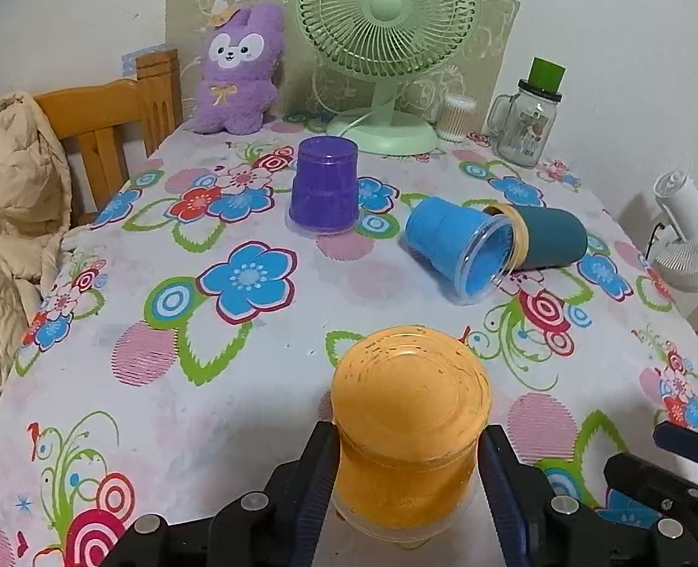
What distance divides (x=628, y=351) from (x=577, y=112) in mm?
569

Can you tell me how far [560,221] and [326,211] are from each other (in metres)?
0.226

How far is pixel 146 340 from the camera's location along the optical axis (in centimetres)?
25.2

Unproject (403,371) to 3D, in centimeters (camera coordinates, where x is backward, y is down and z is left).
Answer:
(-12.0, 2.9, -1.8)

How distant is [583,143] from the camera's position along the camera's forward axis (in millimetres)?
644

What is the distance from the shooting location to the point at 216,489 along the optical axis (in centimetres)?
17.9

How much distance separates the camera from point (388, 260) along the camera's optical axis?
33.2 cm

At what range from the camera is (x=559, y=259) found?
330 mm

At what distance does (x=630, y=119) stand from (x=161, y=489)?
0.958 metres

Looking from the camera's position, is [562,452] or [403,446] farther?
[562,452]

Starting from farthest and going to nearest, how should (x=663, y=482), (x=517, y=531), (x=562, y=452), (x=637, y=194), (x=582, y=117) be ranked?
1. (x=637, y=194)
2. (x=582, y=117)
3. (x=562, y=452)
4. (x=663, y=482)
5. (x=517, y=531)

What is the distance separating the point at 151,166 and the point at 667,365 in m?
0.672

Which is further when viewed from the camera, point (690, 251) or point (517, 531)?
point (690, 251)

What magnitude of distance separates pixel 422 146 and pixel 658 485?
0.519 meters

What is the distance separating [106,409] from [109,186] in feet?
2.054

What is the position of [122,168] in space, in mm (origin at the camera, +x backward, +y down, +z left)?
(-636, -247, 469)

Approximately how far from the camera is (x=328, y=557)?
6.12 inches

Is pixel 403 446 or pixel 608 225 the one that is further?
pixel 608 225

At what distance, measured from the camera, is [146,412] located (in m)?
0.209

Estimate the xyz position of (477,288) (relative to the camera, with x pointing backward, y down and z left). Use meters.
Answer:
(-0.309, 0.003, -0.111)

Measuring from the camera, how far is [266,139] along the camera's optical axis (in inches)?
20.75

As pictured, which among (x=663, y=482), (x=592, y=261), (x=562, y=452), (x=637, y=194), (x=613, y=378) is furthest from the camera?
(x=637, y=194)

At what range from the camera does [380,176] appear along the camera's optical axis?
0.455m
